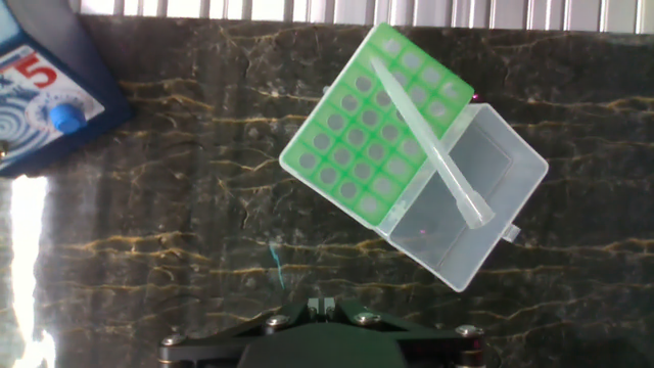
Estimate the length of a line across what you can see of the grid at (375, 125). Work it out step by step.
Physical size ≈ 12.2 cm
Edges: (325, 195), (427, 55)
Size in pixels = √((427 - 325)² + (195 - 55)²) = 173 px
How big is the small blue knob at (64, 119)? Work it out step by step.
Physical size ≈ 2.3 cm
Edges: (53, 125), (80, 111)
Size in pixels = √((80 - 53)² + (125 - 111)²) = 30 px
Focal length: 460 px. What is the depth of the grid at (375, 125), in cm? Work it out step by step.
Distance from the camera = focal length × physical size / size in pixels = 460 × 12.2 / 173 = 32.4 cm
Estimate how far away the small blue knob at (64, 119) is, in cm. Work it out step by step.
Distance from the camera = focal length × physical size / size in pixels = 460 × 2.3 / 30 = 35.3 cm
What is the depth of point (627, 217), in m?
0.478
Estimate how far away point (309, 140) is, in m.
0.323
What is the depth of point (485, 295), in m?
0.466
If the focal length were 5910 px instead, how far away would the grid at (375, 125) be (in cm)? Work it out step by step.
Distance from the camera = focal length × physical size / size in pixels = 5910 × 12.2 / 173 = 416.8 cm
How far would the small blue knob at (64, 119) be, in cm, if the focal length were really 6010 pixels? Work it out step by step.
Distance from the camera = focal length × physical size / size in pixels = 6010 × 2.3 / 30 = 460.8 cm
